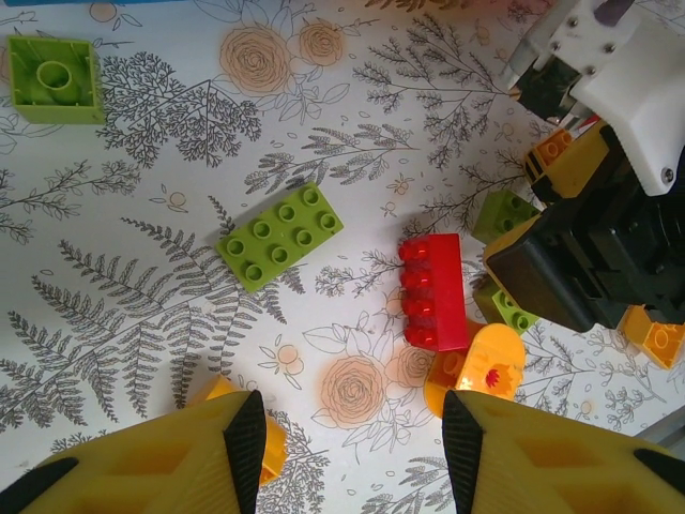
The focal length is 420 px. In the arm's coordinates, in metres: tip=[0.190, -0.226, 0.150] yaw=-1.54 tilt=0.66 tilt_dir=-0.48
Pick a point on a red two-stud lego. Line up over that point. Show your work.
Red two-stud lego: at (434, 307)
Spot straight below the gripper: (262, 352)
Offset right in the picture ≈ 0.086 m
Offset up in the picture ≈ 0.021 m
Picture right, in the arm's axes = (cos(yaw), sin(yaw)) = (cos(-1.54), sin(-1.54)) = (0.031, -1.000)
Picture up, in the arm's axes = (-sin(yaw), cos(yaw)) = (1.000, 0.031)
Move = offset right · picture right + offset up · picture up = 0.086 · (0.031, -1.000) + 0.021 · (1.000, 0.031) = (0.024, -0.085) m
Goal = tip + move = (0.190, -0.226) + (0.024, -0.085) = (0.214, -0.311) m
Distance to move = √(0.024² + (-0.085)²) = 0.088 m
Already lined up (within 0.02 m)? 0.088 ≥ 0.02, so no
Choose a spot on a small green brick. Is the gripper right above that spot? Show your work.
Small green brick: at (505, 209)
Spot straight below the gripper: (262, 352)
Offset right in the picture ≈ 0.146 m
Offset up in the picture ≈ 0.082 m
Picture right, in the arm's axes = (cos(yaw), sin(yaw)) = (cos(-1.54), sin(-1.54)) = (0.031, -1.000)
Picture up, in the arm's axes = (-sin(yaw), cos(yaw)) = (1.000, 0.031)
Move = offset right · picture right + offset up · picture up = 0.146 · (0.031, -1.000) + 0.082 · (1.000, 0.031) = (0.087, -0.143) m
Goal = tip + move = (0.190, -0.226) + (0.087, -0.143) = (0.277, -0.369) m
Distance to move = √(0.087² + (-0.143)²) = 0.167 m
Lined up (within 0.02 m)? 0.167 ≥ 0.02, so no
